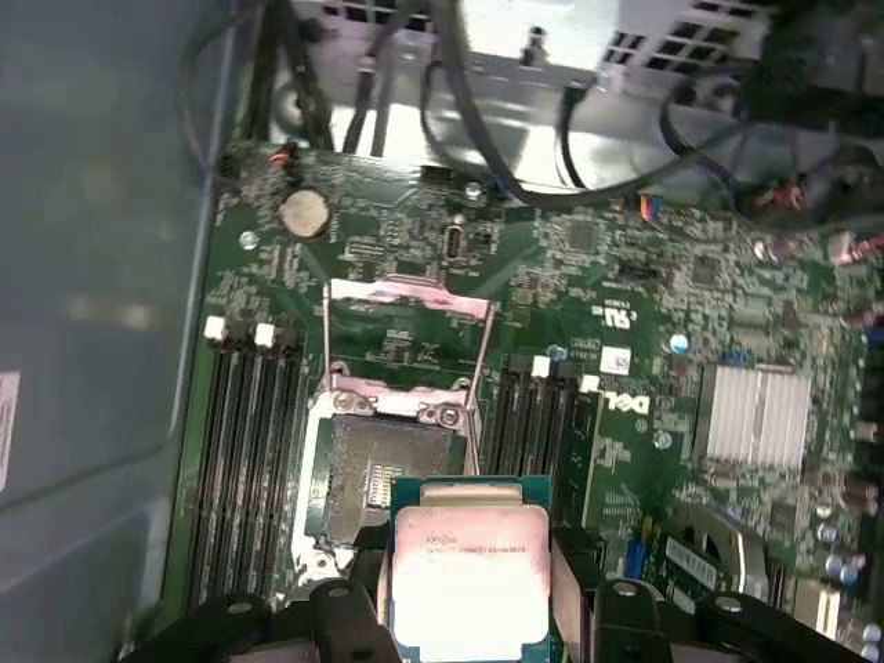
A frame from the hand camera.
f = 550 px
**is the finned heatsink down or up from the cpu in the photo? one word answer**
Up.

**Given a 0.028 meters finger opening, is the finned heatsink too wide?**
Yes.

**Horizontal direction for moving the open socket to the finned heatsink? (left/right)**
Right.

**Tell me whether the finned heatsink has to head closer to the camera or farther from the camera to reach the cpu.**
Closer.

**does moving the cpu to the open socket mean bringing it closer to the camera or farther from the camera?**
Farther.

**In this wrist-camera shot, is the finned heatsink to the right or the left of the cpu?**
Right.

